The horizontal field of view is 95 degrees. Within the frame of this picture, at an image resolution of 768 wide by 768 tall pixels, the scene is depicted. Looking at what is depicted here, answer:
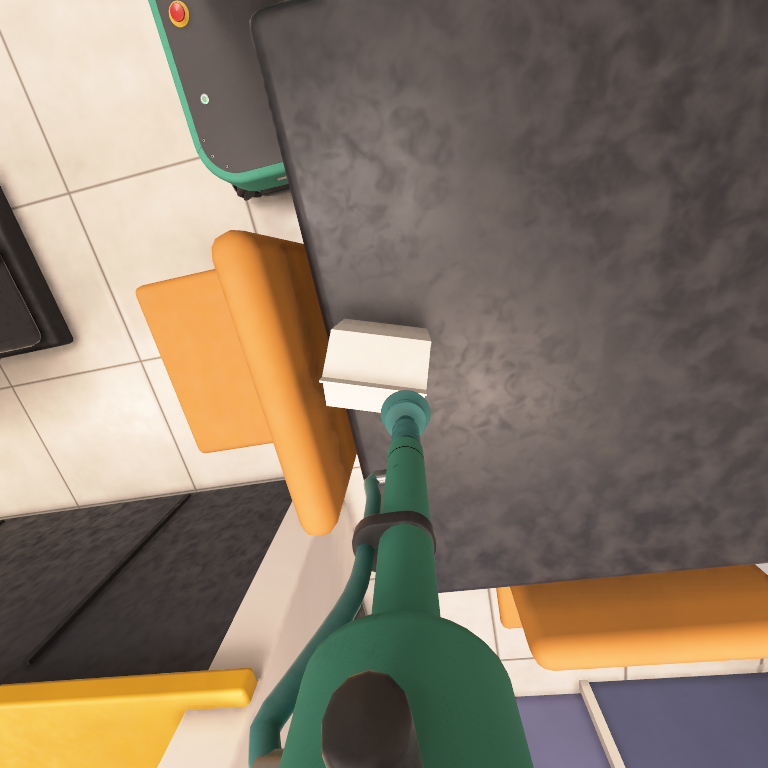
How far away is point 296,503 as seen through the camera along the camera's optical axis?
1.633ft

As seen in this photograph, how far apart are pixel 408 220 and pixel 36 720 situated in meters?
1.243

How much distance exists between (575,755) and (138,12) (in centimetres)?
323.7

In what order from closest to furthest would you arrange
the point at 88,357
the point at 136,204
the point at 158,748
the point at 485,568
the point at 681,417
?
the point at 681,417, the point at 485,568, the point at 158,748, the point at 136,204, the point at 88,357

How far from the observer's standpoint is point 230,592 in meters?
0.956

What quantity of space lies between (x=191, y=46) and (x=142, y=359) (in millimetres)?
1012

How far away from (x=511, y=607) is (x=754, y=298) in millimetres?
949

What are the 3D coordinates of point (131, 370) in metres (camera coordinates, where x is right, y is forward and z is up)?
(-1.001, 1.379, 0.054)

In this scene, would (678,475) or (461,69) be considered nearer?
(461,69)

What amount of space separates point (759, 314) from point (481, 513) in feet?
1.535

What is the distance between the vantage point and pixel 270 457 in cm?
146.4

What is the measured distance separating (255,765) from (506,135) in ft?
1.744

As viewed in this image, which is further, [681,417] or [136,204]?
[136,204]

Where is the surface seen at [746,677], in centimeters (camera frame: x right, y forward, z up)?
(172.2, 165.3, -139.4)

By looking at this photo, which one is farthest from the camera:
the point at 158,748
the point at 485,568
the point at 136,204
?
the point at 136,204

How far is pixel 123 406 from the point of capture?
1.433 metres

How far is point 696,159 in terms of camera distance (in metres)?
0.407

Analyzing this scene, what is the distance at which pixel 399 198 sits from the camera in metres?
0.441

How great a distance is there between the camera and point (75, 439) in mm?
1501

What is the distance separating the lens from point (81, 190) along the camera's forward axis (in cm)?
117.8

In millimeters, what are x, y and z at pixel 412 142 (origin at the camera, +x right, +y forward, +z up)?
(34, 421, 292)

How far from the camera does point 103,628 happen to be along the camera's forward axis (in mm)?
927
